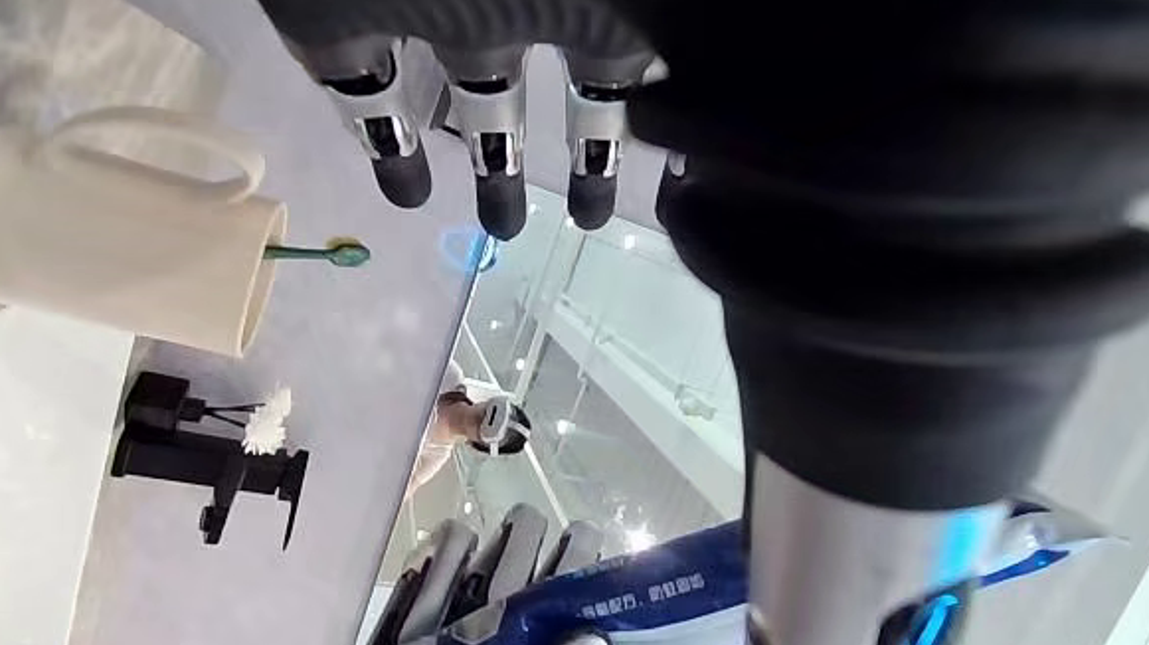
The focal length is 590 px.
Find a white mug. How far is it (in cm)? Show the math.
Pixel: (52, 222)
Endpoints: (82, 317), (131, 107)
Span in the image = √((131 − 82)² + (317 − 107)²) = 216 px
Actual span ≈ 9.3 cm
Distance from the camera = focal length × actual span / span in the image = 590 × 9.3 / 216 = 25.4 cm
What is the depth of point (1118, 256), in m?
0.067
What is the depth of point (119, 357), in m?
0.522
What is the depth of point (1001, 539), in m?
0.250
